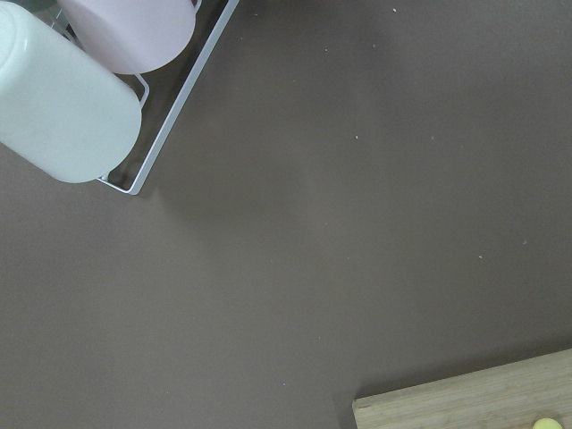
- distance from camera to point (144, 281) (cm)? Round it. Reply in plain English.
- The camera is separated from point (144, 281) by 37 cm.
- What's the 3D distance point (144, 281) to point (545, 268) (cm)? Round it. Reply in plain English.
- The distance separating point (144, 281) and point (545, 268) is roughly 34 cm.
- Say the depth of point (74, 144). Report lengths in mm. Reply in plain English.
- Measured from the camera, point (74, 144) is 246 mm away.
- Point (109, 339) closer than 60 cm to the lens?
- Yes
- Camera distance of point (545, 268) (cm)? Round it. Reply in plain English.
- The camera sees point (545, 268) at a depth of 35 cm.
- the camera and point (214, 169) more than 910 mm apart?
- No
